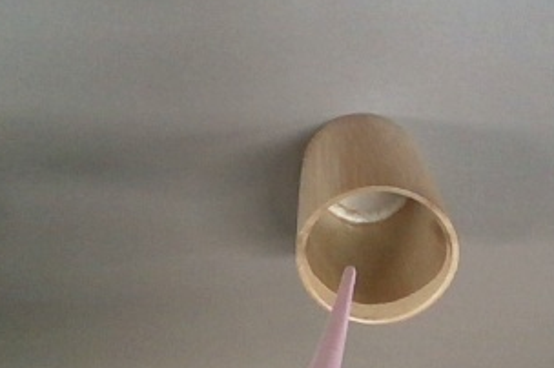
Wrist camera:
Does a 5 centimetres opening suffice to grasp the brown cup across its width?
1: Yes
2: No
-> 2
